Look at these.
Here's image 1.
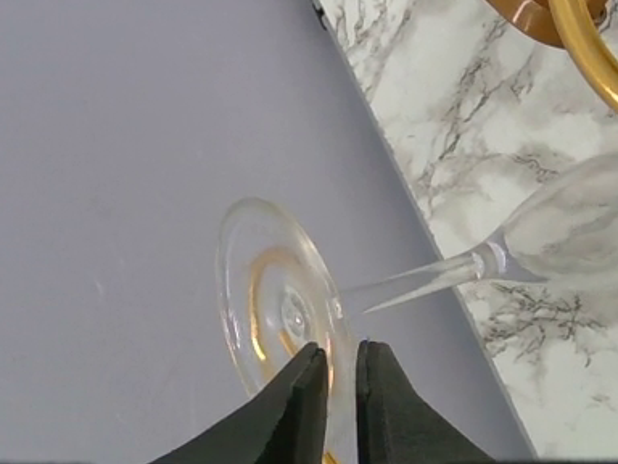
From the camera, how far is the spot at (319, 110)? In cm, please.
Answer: Roughly 58.8 cm.
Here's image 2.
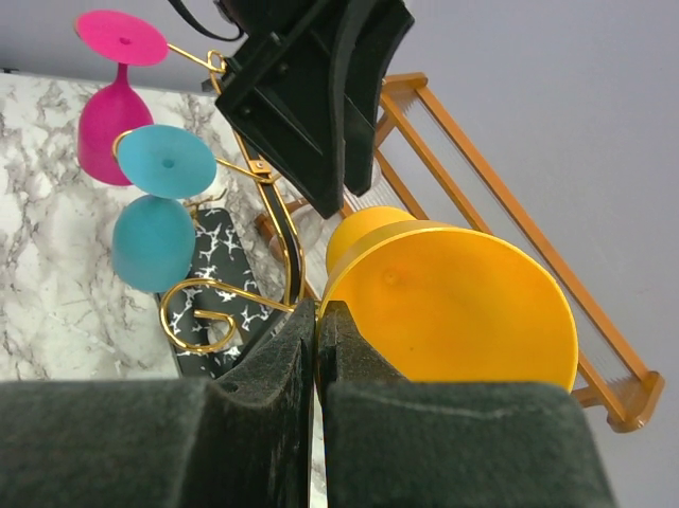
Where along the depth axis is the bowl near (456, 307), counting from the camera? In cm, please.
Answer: Roughly 17.6 cm.
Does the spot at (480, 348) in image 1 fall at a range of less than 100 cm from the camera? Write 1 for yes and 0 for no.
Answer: 1
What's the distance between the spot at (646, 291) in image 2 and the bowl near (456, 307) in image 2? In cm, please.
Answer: Roughly 48.3 cm.
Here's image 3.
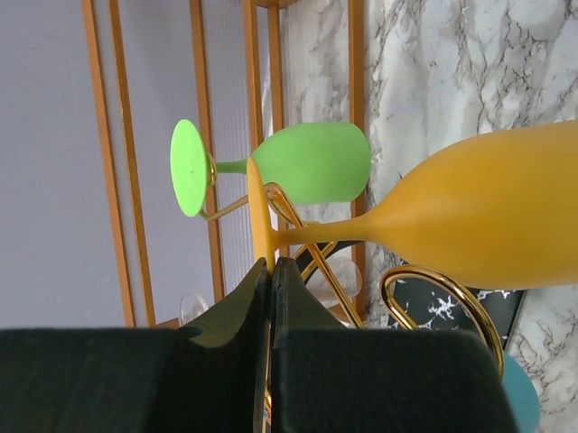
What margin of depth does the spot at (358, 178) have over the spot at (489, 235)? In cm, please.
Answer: Roughly 18.8 cm.
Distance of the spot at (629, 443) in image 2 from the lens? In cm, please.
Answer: Roughly 55.2 cm.
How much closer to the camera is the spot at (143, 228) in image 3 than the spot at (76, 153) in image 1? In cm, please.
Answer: 10.4 cm.
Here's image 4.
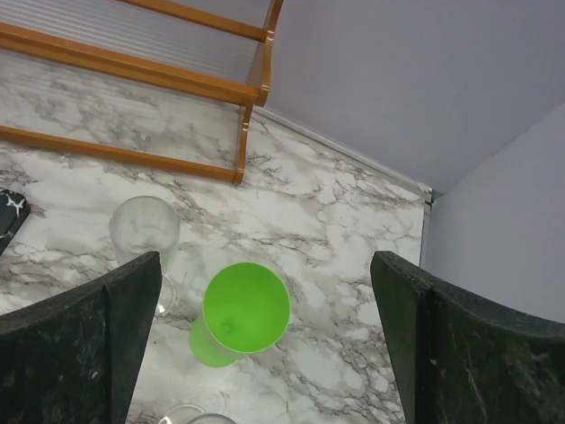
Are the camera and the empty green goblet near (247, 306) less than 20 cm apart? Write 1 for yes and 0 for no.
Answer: 0
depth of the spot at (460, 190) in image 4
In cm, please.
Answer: Roughly 68.2 cm.
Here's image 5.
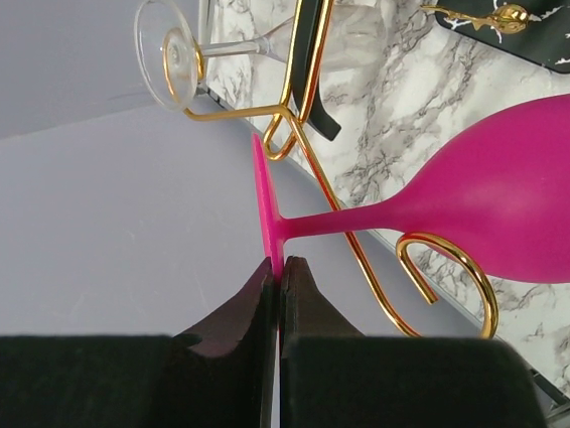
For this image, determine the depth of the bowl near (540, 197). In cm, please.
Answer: Roughly 13.2 cm.
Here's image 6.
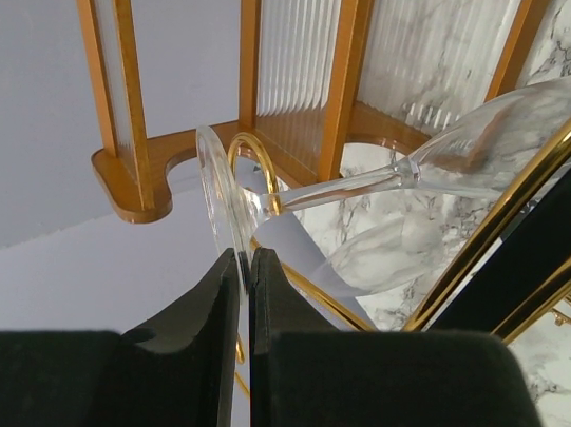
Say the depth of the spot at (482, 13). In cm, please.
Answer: Roughly 34.7 cm.
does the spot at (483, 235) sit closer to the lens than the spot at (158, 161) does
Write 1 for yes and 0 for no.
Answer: 1
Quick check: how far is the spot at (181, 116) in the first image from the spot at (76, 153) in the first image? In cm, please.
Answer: Roughly 8.9 cm.
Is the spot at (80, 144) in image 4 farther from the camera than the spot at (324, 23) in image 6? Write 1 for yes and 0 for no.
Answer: 1
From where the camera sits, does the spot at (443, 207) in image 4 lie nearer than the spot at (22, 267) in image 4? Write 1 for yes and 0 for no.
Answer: 0
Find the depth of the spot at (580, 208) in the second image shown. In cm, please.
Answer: Roughly 58.3 cm.
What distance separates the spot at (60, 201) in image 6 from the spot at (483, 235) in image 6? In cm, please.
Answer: Roughly 62.1 cm.
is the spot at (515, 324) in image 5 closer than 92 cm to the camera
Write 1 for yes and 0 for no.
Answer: 1
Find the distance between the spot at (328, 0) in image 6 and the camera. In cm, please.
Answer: Roughly 28.2 cm.
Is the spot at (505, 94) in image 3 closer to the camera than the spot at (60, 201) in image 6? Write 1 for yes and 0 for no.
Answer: 1
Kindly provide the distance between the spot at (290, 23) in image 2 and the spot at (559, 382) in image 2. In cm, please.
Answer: Roughly 19.7 cm.
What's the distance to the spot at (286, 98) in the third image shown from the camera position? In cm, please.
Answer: Roughly 59.7 cm.
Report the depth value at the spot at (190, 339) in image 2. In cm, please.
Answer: Roughly 55.1 cm.
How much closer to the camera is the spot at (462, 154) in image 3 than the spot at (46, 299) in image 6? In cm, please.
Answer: 39.6 cm.
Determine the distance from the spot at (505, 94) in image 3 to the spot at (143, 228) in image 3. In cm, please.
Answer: Roughly 39.8 cm.
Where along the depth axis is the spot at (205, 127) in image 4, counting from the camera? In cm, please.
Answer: Roughly 61.1 cm.
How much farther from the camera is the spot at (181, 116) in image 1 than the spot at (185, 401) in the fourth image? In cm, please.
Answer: 11.6 cm.
